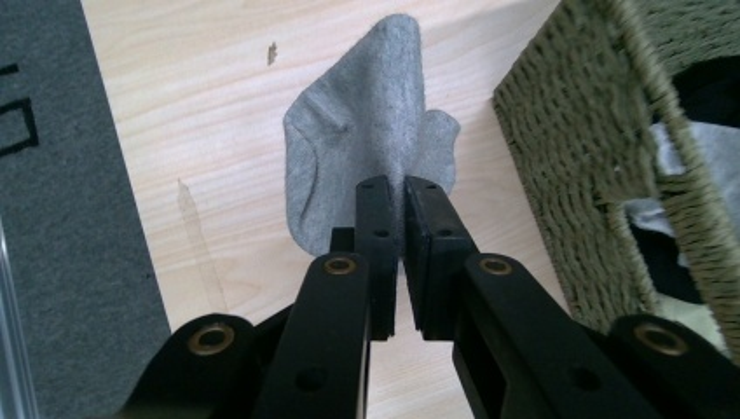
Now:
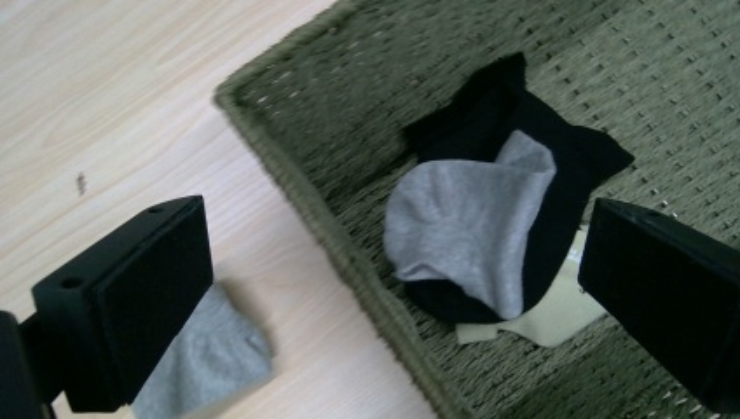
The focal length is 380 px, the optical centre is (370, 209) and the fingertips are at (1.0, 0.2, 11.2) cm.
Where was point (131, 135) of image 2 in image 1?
[336, 21]
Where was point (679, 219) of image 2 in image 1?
out of view
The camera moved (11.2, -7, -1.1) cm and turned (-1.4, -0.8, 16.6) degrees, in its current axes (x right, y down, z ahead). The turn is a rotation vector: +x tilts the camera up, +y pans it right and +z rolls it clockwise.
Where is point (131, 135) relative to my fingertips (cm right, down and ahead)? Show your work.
Match in image 1: (336, 21)
Lens distortion: small
With the camera's turn undone = (336, 21) rotated by (1.4, 0.8, -16.6) degrees = (287, 27)
Disparity in x = 287 - 131 = 156 px
Pixels from centre = 287 - 370 = -83 px
Depth = (focal length * move right - pixels from centre * move ahead) / disparity = (380 * 11.2 - (-83) * (-1.1)) / 156 = (4256 - 91.3) / 156 = 4164.7 / 156 = 26.7 cm
Right of the camera = (x - centre x) * depth / focal length = (131 - 370) * 26.7 / 380 = -16.8 cm
Down from the camera = (y - centre y) * depth / focal length = (135 - 209) * 26.7 / 380 = -5.2 cm
Offset = (right, down, depth) - fingertips = (-16.8, -5.2, 26.7) - (1.0, 0.2, 11.2) = (-17.8, -5.4, 15.5) cm
Between the fingers? no
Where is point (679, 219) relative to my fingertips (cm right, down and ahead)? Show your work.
Match in image 1: out of view, so can't triangulate
Depth ~ 24.8 cm
Right of the camera ~ 20.4 cm
Down from the camera ~ 0.6 cm
Offset = (right, down, depth) - fingertips = (20.4, 0.6, 24.8) - (1.0, 0.2, 11.2) = (19.4, 0.4, 13.6) cm
Between the fingers? no
